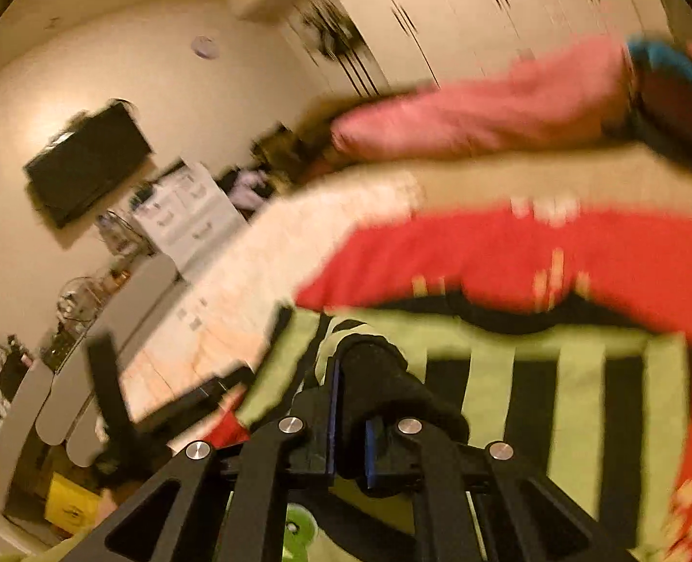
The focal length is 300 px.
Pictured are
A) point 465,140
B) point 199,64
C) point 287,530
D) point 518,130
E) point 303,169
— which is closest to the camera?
point 287,530

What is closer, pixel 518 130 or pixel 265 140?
pixel 518 130

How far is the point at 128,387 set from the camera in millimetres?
593

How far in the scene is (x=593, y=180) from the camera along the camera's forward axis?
364mm

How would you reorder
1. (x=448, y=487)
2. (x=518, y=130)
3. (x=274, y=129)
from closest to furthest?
(x=448, y=487)
(x=518, y=130)
(x=274, y=129)

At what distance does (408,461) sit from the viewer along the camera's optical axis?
0.066m

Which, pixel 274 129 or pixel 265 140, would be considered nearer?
pixel 265 140

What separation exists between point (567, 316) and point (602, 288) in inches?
2.52

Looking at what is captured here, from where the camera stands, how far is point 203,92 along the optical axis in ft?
5.860

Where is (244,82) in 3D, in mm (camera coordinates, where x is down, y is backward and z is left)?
(-1764, -2098, 896)

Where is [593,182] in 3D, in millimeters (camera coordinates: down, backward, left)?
(-177, -360, -426)

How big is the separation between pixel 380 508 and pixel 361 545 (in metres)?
0.038

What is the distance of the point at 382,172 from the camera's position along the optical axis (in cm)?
80.2

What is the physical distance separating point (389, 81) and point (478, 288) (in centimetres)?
247.0

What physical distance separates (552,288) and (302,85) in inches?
129.75

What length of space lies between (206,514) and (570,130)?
0.728m

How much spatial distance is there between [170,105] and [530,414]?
241.4 cm

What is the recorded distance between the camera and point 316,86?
285.6cm

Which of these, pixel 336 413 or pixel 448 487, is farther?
pixel 336 413

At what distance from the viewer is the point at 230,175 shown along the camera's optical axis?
5.802 ft

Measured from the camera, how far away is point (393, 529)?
16.8 centimetres

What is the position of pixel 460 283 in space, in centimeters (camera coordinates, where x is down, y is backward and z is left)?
(0.2, -33.6, -13.5)

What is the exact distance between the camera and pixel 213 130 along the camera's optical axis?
1891mm
